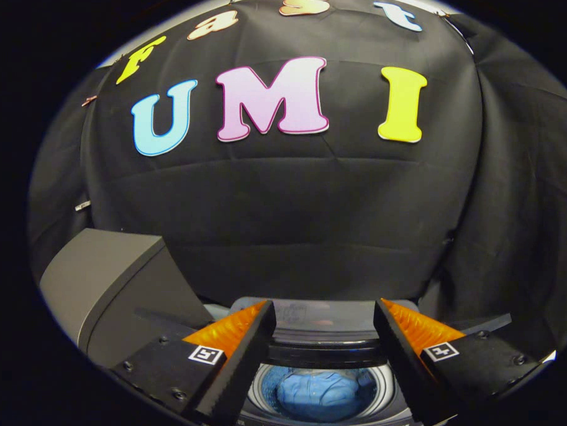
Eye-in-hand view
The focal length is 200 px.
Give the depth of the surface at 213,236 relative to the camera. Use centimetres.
82.0 centimetres

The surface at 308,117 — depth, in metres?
0.569 metres

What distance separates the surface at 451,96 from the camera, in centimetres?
42.2 centimetres

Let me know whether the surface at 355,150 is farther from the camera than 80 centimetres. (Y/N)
N

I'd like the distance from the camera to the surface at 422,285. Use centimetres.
85.0 centimetres

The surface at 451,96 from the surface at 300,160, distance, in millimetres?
646 millimetres

